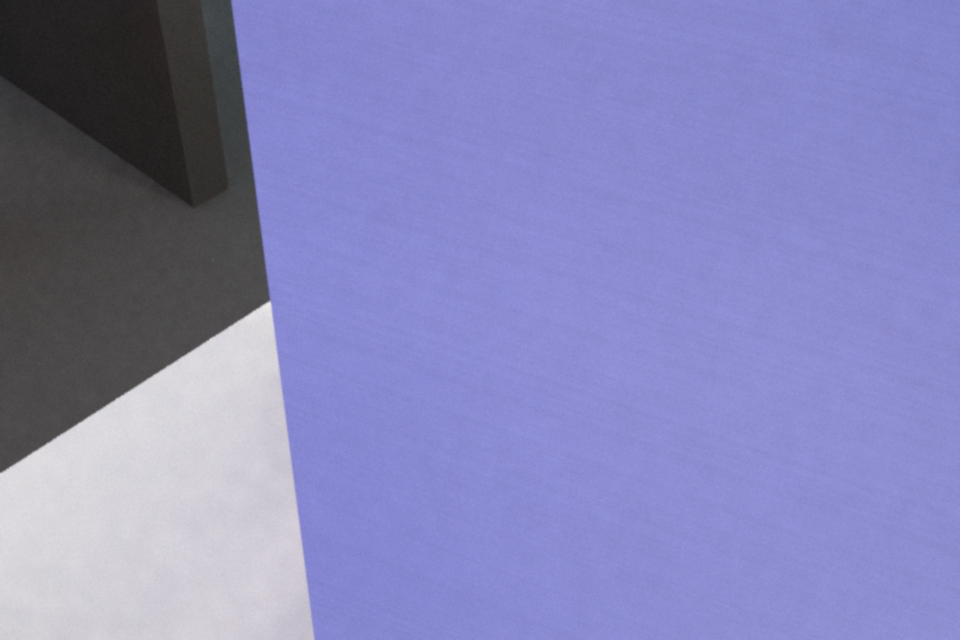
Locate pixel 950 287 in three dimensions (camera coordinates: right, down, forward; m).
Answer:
(0.085, -0.006, 0.208)

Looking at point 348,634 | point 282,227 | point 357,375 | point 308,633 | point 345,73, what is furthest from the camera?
point 308,633

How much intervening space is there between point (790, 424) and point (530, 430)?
0.07 m

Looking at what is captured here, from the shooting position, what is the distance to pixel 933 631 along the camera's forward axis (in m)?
0.27

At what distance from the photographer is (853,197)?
0.671ft

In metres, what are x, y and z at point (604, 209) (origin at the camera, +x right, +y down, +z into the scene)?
(0.025, -0.022, 0.229)

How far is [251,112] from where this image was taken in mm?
252

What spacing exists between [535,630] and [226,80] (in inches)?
77.43

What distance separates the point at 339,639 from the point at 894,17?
28.7cm

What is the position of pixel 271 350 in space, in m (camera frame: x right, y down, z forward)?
(-0.125, 0.018, 0.694)

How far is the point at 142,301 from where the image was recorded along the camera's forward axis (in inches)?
67.82

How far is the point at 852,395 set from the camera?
9.19 inches

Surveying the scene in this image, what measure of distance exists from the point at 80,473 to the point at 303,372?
36.7cm

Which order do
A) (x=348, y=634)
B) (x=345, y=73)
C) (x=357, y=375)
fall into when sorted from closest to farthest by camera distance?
(x=345, y=73) < (x=357, y=375) < (x=348, y=634)

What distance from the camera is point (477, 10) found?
0.695ft

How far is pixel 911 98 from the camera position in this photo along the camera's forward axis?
189mm

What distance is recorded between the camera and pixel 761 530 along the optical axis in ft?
0.89

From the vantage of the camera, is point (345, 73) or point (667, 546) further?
point (667, 546)

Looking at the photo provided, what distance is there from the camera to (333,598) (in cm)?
37.7

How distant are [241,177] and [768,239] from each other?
1.81m

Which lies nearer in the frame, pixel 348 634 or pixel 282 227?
pixel 282 227

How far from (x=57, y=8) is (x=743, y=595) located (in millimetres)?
1817

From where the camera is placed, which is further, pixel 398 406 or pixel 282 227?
pixel 398 406
